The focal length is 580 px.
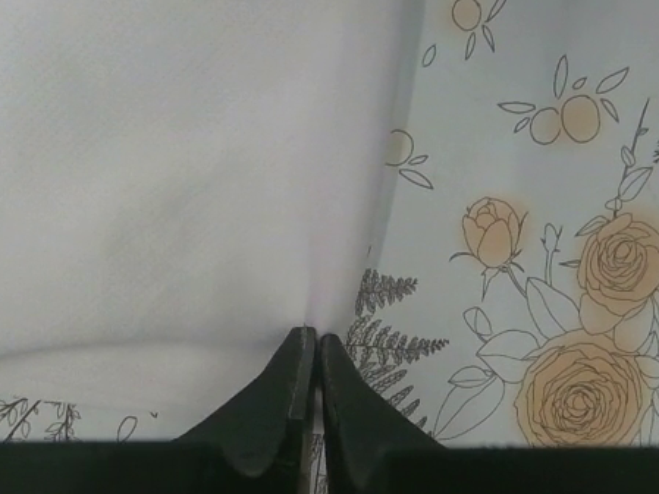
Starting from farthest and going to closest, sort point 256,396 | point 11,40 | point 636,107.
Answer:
1. point 636,107
2. point 11,40
3. point 256,396

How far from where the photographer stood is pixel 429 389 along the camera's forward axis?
6.31 inches

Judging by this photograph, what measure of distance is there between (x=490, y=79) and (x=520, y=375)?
82 millimetres

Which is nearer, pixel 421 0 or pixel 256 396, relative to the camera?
pixel 256 396

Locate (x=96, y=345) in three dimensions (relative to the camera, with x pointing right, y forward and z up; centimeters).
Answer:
(-6.1, 14.7, -2.6)

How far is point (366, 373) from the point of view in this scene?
15.8 cm

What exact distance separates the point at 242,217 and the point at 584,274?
0.316ft

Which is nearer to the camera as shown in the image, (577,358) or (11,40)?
(11,40)

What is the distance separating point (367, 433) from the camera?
8.1cm

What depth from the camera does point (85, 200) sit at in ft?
0.471

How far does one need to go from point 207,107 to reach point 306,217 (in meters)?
0.037

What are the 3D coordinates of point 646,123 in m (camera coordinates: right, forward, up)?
(0.087, 0.160, 0.034)

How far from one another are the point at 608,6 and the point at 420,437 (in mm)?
133

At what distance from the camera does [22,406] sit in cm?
14.9

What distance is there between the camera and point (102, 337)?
147mm

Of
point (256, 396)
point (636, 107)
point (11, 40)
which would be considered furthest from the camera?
point (636, 107)

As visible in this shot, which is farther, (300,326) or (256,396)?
(300,326)

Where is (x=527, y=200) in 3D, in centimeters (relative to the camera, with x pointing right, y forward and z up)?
(5.4, 15.8, 1.3)

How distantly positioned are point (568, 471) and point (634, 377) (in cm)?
15.6

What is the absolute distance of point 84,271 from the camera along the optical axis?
5.71 inches

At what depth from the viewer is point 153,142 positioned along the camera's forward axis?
0.144 metres

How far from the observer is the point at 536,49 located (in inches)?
6.11

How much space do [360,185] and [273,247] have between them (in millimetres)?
28
